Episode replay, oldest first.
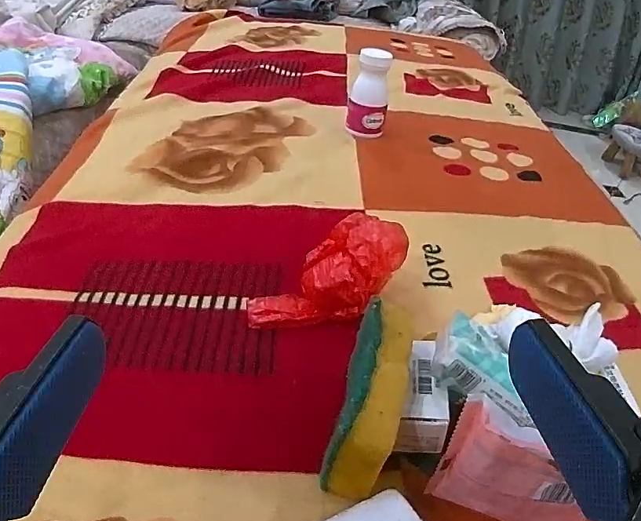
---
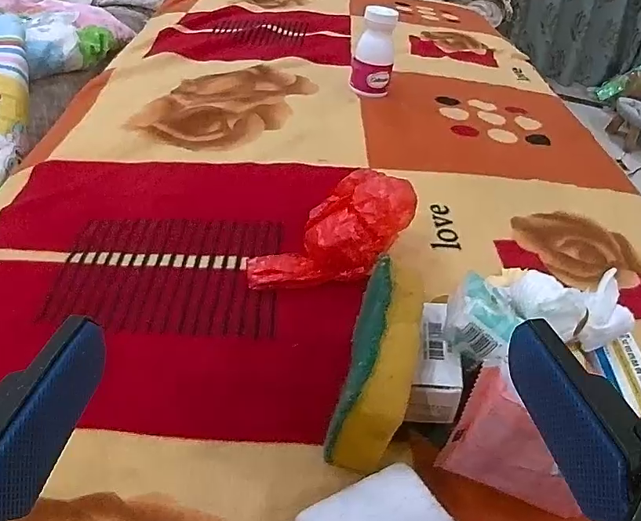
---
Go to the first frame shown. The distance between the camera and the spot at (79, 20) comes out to 49.8 in.
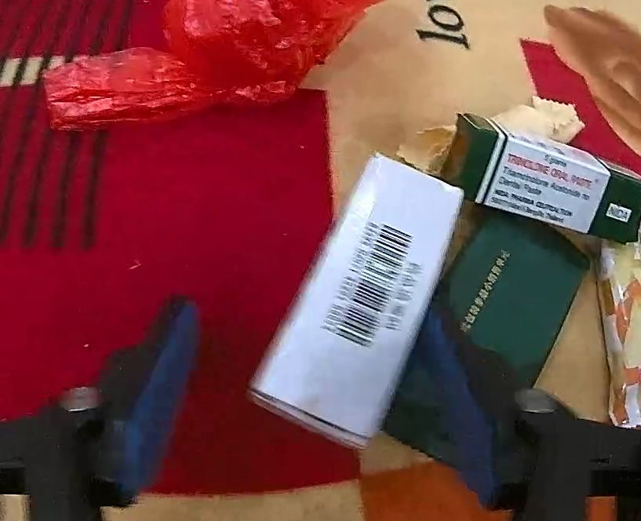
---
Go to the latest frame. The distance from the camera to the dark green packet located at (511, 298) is 5.8 in.
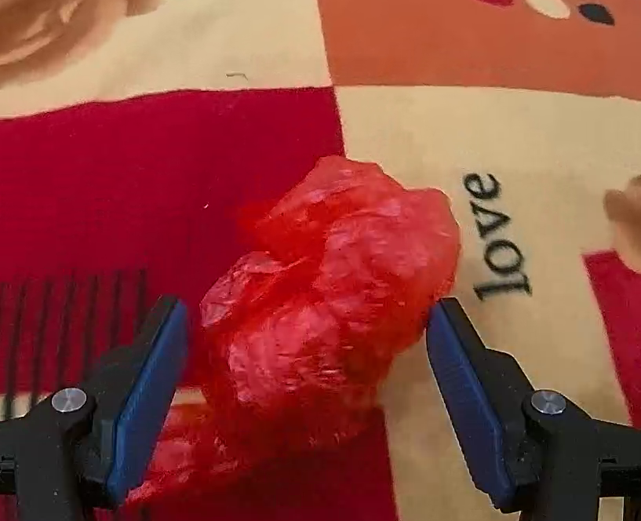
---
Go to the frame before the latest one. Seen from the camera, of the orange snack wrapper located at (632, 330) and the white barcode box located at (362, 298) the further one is the orange snack wrapper.
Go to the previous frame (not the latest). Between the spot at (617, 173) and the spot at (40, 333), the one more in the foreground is the spot at (40, 333).
